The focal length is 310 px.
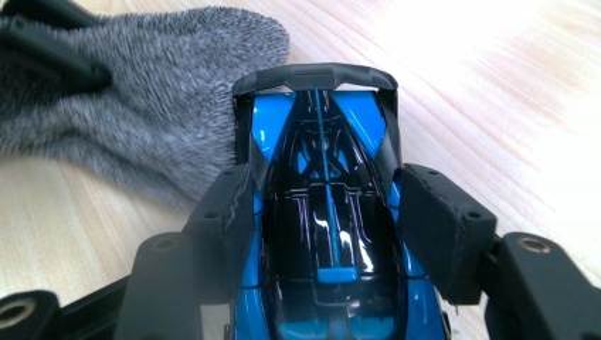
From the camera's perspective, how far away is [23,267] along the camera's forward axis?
0.120 m

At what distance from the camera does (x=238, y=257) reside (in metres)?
0.076

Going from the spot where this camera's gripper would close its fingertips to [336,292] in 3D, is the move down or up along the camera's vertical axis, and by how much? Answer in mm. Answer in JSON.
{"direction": "down", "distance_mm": 26}

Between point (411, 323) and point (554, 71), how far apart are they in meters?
0.187

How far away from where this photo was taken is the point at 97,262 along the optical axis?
12.1cm

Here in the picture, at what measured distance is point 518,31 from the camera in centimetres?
19.9

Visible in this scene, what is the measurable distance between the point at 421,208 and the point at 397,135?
0.032m

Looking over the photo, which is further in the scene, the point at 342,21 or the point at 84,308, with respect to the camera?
the point at 342,21

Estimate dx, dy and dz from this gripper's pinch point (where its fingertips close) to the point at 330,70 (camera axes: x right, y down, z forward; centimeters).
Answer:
(0.3, -4.3, 0.1)

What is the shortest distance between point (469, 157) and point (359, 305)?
10.5 centimetres

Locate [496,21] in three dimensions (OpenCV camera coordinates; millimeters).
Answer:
(132, -99, 205)

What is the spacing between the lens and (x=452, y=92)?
0.171 meters

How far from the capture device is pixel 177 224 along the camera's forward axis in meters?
0.127

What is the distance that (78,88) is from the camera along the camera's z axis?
13.7cm

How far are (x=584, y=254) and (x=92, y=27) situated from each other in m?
0.233

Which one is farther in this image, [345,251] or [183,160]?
[183,160]

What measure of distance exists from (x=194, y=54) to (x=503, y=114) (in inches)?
6.34

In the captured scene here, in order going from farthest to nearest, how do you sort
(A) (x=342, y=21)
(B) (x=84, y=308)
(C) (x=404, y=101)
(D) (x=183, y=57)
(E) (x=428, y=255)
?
(A) (x=342, y=21) → (C) (x=404, y=101) → (D) (x=183, y=57) → (E) (x=428, y=255) → (B) (x=84, y=308)

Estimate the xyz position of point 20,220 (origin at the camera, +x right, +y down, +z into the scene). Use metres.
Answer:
(-0.118, 0.021, 0.130)

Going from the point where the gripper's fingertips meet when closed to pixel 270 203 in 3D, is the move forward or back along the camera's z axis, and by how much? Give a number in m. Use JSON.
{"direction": "back", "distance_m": 0.020}

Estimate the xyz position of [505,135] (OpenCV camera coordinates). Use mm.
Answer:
(105, -18, 156)

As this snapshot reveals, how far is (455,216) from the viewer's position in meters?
0.067

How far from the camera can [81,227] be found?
12.8 centimetres

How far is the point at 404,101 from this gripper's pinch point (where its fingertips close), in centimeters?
8.5

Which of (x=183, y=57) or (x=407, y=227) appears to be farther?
(x=183, y=57)

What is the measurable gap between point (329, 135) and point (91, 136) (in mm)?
112

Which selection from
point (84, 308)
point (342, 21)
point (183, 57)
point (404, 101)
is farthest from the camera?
point (342, 21)
